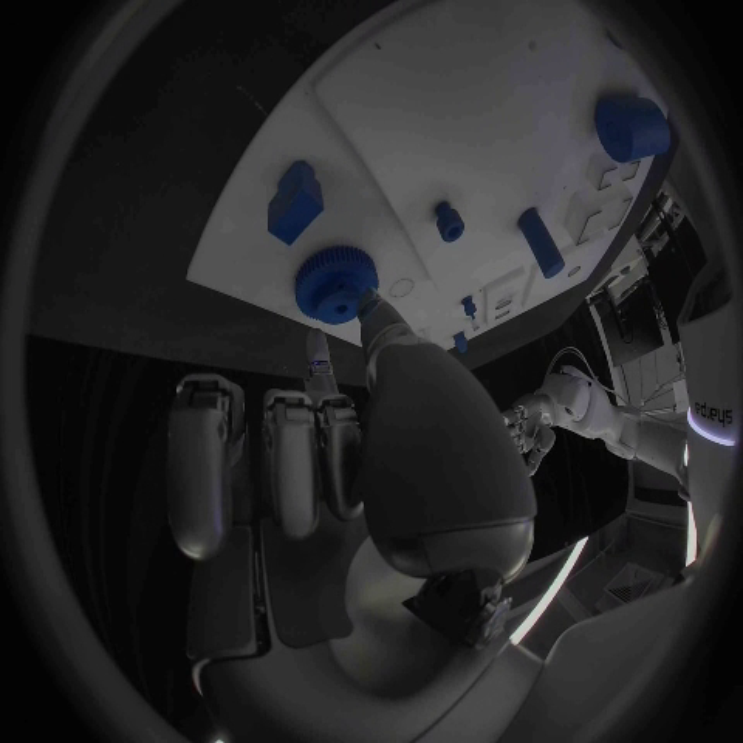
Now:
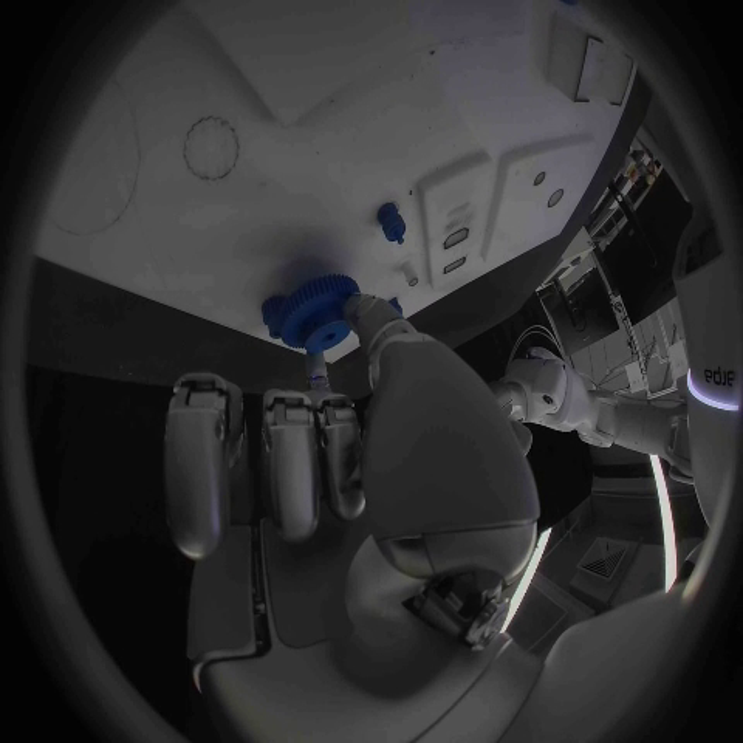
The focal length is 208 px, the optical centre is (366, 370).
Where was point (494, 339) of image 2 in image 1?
[542, 345]
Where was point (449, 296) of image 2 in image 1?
[499, 326]
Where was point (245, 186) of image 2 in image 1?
[409, 298]
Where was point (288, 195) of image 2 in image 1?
[425, 300]
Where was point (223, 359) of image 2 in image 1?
[352, 365]
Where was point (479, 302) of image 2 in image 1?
[522, 326]
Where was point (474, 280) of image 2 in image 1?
[517, 316]
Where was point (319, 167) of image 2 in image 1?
[441, 290]
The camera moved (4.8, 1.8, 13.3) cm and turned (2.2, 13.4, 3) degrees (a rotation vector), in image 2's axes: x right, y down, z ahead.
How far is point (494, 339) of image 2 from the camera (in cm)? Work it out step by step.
In image 1: (542, 345)
Lens distortion: too large to triangulate
Depth ≈ 113.0 cm
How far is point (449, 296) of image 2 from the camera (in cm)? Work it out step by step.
In image 1: (499, 326)
Lens distortion: too large to triangulate
Depth ≈ 26.9 cm
